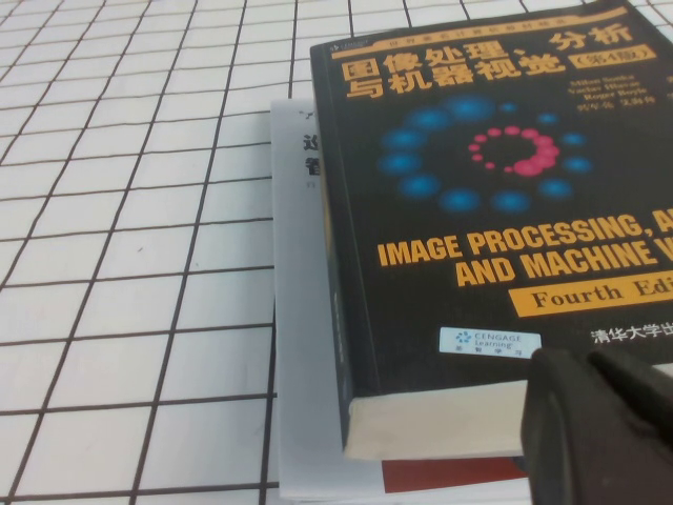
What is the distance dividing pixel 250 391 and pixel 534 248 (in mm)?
136

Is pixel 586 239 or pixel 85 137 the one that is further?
pixel 85 137

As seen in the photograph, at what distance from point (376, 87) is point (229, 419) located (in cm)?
17.8

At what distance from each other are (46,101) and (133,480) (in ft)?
1.197

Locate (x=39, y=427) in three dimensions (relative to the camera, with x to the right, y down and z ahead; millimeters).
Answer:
(-131, 74, 282)

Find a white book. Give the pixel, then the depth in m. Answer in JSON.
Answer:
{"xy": [300, 317], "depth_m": 0.294}

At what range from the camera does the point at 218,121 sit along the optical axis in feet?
1.507

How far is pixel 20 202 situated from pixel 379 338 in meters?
0.305

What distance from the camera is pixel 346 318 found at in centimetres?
21.2

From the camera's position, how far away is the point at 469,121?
0.974ft

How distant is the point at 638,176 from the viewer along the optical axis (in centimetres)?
25.3

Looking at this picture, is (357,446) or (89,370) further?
(89,370)

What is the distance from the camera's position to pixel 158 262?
0.354 m

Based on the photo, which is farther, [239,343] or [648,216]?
[239,343]

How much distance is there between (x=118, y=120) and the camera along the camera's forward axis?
18.72 inches

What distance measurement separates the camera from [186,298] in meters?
0.331

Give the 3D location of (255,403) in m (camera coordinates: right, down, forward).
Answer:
(-0.036, 0.063, 0.277)

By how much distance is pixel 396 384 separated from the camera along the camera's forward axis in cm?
18.9
